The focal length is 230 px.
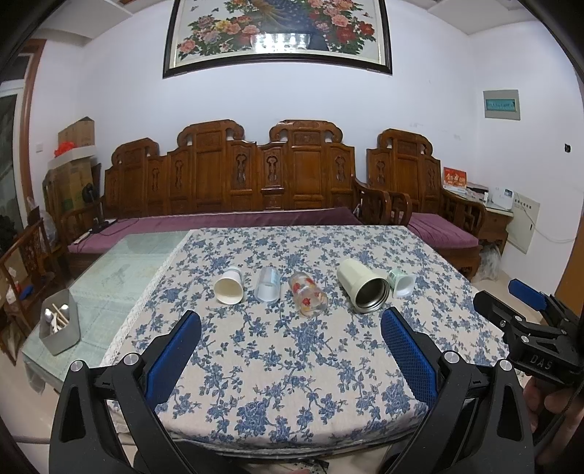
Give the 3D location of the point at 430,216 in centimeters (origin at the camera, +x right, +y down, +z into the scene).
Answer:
(107.1, -23.9, 147.6)

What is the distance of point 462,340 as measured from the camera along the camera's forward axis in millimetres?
364

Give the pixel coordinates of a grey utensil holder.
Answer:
[60, 326]

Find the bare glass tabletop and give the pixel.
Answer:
(123, 269)

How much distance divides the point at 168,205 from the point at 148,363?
1.735 metres

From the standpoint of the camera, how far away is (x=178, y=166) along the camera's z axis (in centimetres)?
146.1

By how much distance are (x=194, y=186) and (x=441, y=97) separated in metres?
2.237

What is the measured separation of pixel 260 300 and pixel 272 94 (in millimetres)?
1488

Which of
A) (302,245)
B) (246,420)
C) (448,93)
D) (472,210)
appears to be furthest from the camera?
(448,93)

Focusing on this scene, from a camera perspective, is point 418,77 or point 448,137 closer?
point 418,77

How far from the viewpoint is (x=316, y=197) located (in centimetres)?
156.1

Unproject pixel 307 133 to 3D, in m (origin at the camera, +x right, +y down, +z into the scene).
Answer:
(0.112, -0.821, 1.456)

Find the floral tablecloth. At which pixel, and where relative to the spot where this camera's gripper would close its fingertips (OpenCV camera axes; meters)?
[292, 365], offset (0.001, 0.172, 0.227)

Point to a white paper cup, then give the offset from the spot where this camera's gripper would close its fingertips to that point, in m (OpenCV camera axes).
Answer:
(229, 287), offset (-0.143, 0.056, 0.371)

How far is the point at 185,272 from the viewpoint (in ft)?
2.037

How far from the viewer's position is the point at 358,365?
0.351m

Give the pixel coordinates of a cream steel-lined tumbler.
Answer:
(361, 290)

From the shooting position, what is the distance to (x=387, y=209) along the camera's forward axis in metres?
1.027

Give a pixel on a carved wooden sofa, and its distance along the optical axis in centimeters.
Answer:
[233,182], 151.6 centimeters

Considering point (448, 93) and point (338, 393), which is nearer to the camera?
point (338, 393)

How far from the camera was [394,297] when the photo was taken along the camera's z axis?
522 millimetres

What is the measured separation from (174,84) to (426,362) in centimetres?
201.8

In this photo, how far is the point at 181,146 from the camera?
1.425 m
